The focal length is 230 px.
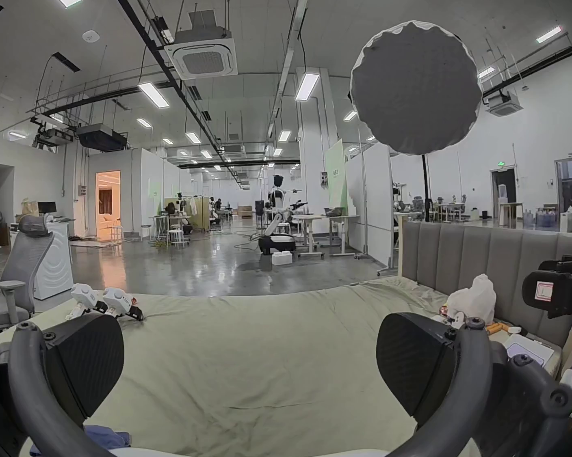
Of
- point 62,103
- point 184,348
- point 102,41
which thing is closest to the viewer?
point 184,348

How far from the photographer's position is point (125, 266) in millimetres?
3336

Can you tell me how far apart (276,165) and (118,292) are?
24.268 feet

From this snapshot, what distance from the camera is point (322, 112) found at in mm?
6301

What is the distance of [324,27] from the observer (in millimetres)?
4084

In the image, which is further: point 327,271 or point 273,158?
point 273,158

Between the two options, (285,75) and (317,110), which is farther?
(317,110)

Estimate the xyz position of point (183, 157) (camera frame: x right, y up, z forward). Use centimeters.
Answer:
(-359.5, 250.7, 731.6)

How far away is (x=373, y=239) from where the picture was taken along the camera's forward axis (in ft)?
11.501

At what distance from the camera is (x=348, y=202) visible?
409.8 centimetres

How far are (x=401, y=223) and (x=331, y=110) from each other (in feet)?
19.964

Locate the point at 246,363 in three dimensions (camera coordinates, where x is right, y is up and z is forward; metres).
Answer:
(-0.109, -0.432, 0.647)

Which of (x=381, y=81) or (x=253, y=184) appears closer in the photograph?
(x=381, y=81)

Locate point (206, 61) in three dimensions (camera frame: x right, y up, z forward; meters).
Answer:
(-1.144, 2.566, 2.750)

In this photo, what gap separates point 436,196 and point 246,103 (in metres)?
8.975

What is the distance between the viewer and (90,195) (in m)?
5.591

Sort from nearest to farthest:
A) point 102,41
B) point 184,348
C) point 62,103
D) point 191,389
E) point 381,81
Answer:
point 191,389 → point 184,348 → point 381,81 → point 102,41 → point 62,103

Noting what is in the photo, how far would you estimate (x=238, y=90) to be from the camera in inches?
261.73

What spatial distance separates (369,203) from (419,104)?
2586mm

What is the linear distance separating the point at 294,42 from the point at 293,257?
4232 mm

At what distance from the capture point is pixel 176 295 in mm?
2363

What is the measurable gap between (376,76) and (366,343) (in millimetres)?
1308

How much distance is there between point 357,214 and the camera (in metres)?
4.077
